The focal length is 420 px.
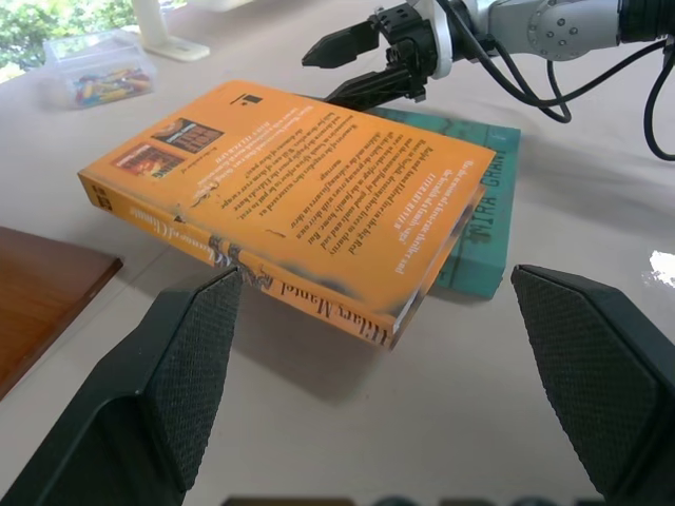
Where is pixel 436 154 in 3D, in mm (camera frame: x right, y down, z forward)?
(65, -67, 275)

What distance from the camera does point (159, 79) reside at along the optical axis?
484mm

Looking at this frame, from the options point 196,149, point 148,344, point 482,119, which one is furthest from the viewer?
point 482,119

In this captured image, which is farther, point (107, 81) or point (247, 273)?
point (107, 81)

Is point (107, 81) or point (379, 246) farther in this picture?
point (107, 81)

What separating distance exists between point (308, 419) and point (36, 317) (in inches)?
6.84

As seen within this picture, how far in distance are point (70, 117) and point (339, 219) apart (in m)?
0.363

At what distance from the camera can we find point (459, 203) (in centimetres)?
24.4

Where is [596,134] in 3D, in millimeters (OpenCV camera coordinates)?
(249, -116, 393)

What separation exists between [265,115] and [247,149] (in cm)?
4.2

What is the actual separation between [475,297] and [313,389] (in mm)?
118

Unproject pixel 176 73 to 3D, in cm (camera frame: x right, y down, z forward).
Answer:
(-19.4, -22.0, 49.6)

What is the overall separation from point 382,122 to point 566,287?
23.9 cm

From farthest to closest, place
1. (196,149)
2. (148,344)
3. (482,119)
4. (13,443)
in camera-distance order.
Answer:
(482,119) > (196,149) > (13,443) > (148,344)

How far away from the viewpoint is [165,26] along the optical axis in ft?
1.782

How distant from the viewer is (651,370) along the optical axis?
0.060 meters

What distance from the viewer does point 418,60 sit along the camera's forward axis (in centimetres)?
32.8

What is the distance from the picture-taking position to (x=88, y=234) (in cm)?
30.2

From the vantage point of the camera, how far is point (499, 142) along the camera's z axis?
0.326m

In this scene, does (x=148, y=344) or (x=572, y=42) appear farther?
(x=572, y=42)

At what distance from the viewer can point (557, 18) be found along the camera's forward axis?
30.7 cm

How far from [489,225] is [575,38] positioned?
0.569 feet

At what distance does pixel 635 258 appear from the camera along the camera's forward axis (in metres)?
0.288
